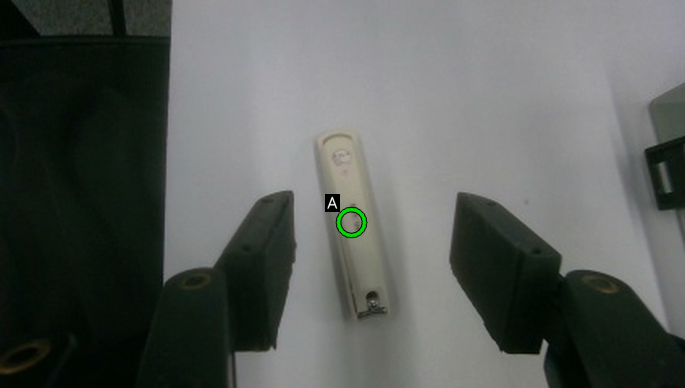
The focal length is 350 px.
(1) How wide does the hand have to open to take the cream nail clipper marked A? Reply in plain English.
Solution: 1.6 cm wide.
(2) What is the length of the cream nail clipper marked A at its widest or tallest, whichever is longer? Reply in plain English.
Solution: 7.0 cm end to end.
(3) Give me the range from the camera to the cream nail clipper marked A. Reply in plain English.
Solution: 12.9 cm or so.
